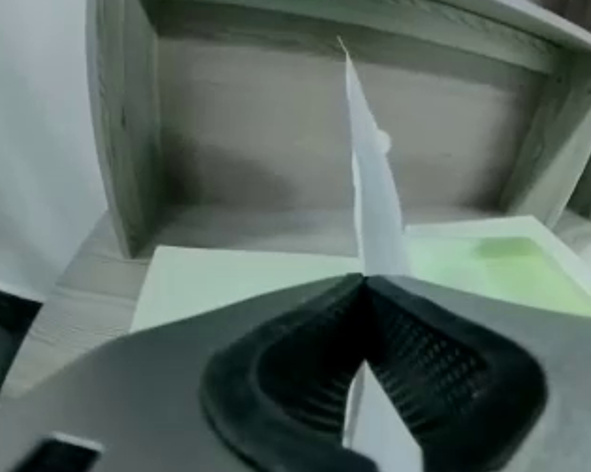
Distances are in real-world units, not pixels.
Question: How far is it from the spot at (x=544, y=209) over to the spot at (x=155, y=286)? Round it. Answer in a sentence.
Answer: Going straight from the spot at (x=544, y=209) to the spot at (x=155, y=286) covers 58 centimeters.

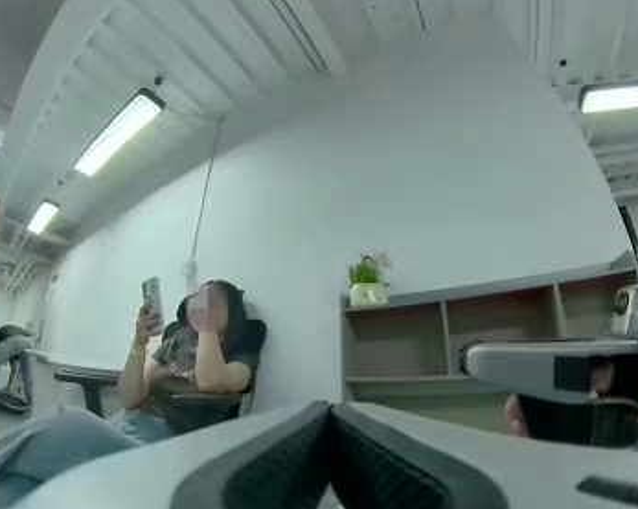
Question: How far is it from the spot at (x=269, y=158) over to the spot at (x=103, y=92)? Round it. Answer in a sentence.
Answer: Going straight from the spot at (x=269, y=158) to the spot at (x=103, y=92) covers 154 centimeters.

